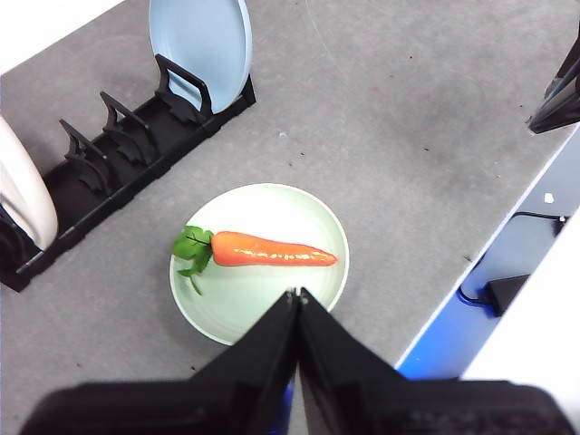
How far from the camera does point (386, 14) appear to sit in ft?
2.32

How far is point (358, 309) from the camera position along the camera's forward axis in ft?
1.47

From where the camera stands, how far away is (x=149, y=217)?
0.53 metres

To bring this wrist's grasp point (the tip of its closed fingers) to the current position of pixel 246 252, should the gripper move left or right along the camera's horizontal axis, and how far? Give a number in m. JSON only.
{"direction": "left", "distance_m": 0.057}

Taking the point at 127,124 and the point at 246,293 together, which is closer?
the point at 246,293

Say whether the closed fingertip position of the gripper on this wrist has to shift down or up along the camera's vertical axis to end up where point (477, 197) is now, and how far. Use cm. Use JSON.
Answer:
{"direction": "up", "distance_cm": 5.3}

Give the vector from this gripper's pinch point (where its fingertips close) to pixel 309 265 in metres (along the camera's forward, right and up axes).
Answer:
(0.335, 0.015, -0.027)

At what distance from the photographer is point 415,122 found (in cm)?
57.7

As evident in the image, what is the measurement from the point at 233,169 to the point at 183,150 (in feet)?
0.25

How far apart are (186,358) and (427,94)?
0.48 meters

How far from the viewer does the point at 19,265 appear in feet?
1.58

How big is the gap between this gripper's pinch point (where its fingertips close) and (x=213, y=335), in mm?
331

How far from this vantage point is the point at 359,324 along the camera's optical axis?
1.437 feet

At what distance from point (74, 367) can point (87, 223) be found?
0.17m

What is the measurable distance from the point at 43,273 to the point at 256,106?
14.15 inches

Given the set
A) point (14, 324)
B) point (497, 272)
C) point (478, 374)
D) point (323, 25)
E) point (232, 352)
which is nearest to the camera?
point (232, 352)

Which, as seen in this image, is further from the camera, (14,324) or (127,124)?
(127,124)

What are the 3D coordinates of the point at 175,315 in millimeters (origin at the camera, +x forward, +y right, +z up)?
(459, -135, -109)

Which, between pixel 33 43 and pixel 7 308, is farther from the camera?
pixel 33 43

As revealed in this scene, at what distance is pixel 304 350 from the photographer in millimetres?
105

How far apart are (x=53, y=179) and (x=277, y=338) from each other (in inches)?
22.57

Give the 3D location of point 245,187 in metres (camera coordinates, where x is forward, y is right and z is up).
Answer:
(0.499, -0.062, 0.038)

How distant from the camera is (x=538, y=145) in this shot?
54.0 centimetres

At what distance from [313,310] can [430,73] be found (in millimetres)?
601

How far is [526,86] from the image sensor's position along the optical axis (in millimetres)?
596

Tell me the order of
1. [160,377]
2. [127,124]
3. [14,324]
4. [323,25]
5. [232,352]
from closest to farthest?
[232,352], [160,377], [14,324], [127,124], [323,25]

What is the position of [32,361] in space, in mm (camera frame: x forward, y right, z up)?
(444, -284, -154)
